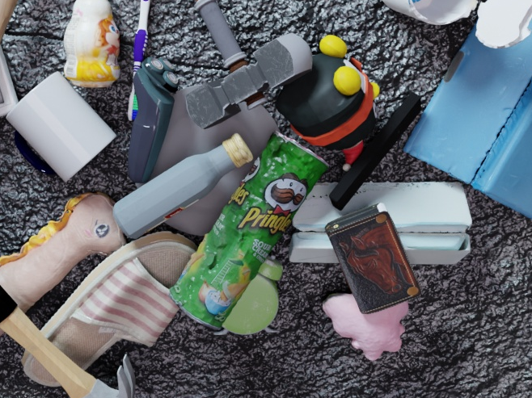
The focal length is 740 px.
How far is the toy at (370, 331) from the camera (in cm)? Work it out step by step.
Edges: (322, 307), (408, 307)
True size parallel to the image plane ~ 10.2 cm
Apparent size = 408 - 322 = 86 px
Distance = focal length * true size / apparent size = 740 * 10.2 / 86 = 87.8 cm
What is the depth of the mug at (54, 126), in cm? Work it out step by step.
Edges: (28, 92), (91, 160)
True size parallel to the image plane ~ 10.5 cm
Apparent size = sqrt((91 - 28)**2 + (160 - 92)**2) = 93 px
Distance = focal length * true size / apparent size = 740 * 10.5 / 93 = 83.5 cm
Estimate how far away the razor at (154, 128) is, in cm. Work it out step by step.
Edges: (154, 57), (145, 183)
True size parallel to the image plane ~ 14.1 cm
Apparent size = sqrt((154 - 145)**2 + (183 - 57)**2) = 126 px
Distance = focal length * true size / apparent size = 740 * 14.1 / 126 = 82.8 cm
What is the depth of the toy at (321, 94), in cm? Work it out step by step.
Edges: (360, 61), (300, 137)
True size parallel to the image plane ~ 10.4 cm
Apparent size = sqrt((360 - 300)**2 + (137 - 61)**2) = 97 px
Distance = focal length * true size / apparent size = 740 * 10.4 / 97 = 79.3 cm
